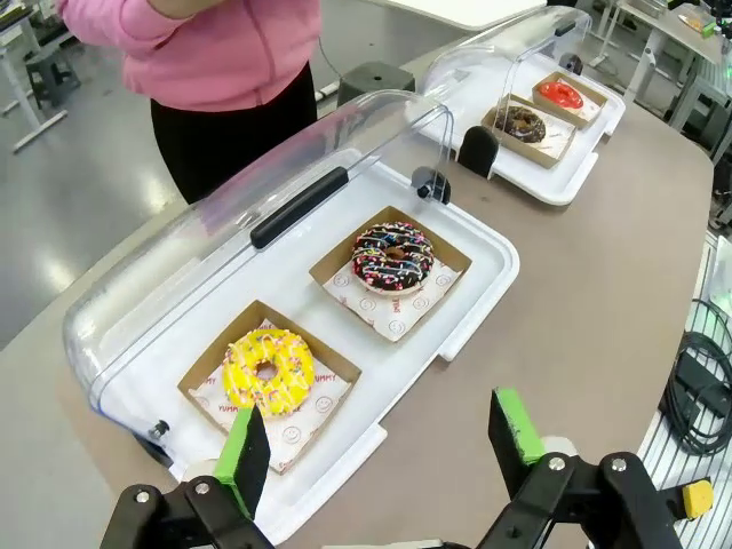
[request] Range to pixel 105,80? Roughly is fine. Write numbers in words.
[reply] two hundred fifty centimetres
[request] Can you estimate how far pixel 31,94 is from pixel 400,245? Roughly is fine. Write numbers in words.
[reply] three hundred eighty-seven centimetres
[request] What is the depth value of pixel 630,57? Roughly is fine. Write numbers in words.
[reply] two hundred ninety-six centimetres
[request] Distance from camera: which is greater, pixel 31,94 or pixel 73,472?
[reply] pixel 31,94
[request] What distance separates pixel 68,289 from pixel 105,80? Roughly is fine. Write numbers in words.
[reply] two hundred one centimetres
